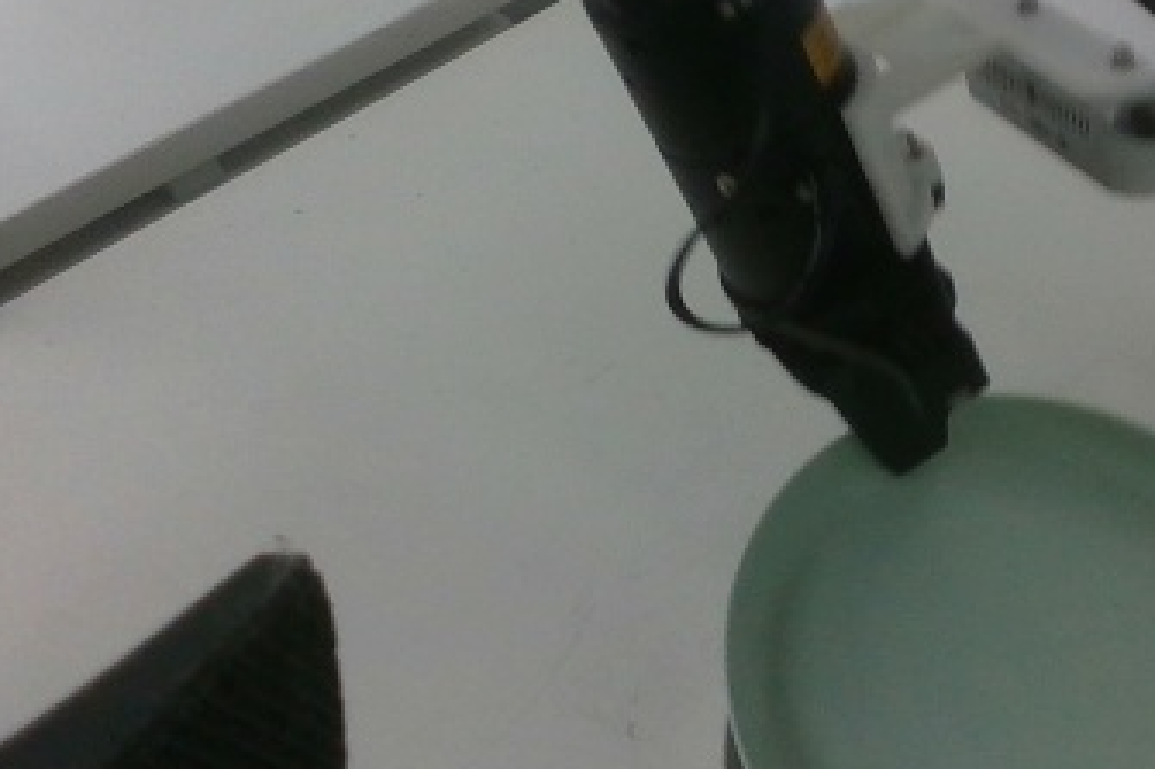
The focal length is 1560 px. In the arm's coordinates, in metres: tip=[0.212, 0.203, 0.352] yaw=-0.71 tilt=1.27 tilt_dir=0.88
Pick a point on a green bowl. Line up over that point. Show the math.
Green bowl: at (1042, 622)
Where the gripper would land: below the image
Error right in the image ~ 0.068 m
Error up in the image ~ 0.237 m
Image right, in the arm's axes = (cos(yaw), sin(yaw)) = (cos(-0.71), sin(-0.71)) = (0.758, -0.652)
Image up, in the arm's axes = (-sin(yaw), cos(yaw)) = (0.652, 0.758)
Move = error right * image right + error up * image up = 0.068 * (0.758, -0.652) + 0.237 * (0.652, 0.758) = (0.206, 0.135) m
Goal = tip + move = (0.212, 0.203) + (0.206, 0.135) = (0.418, 0.338) m
Length of the move = sqrt(0.206**2 + 0.135**2) = 0.246 m
Lined up before the move (within 0.02 m)? 0.246 >= 0.02, so no
